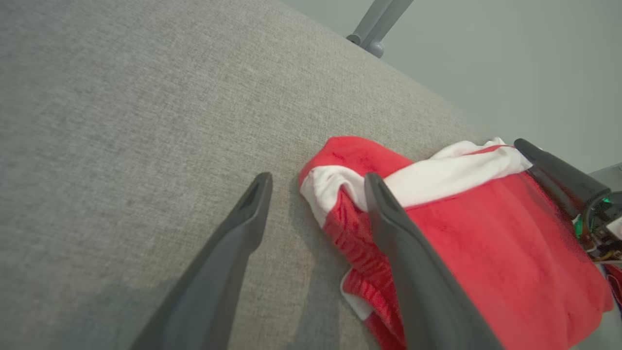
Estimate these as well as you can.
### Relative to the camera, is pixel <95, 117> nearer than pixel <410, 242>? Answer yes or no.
No

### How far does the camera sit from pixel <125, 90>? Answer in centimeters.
11.1 centimetres

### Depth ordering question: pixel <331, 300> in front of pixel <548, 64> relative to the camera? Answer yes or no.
Yes

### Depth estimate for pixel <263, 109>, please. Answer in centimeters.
14.2 centimetres

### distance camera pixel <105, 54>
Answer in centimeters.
11.5 centimetres

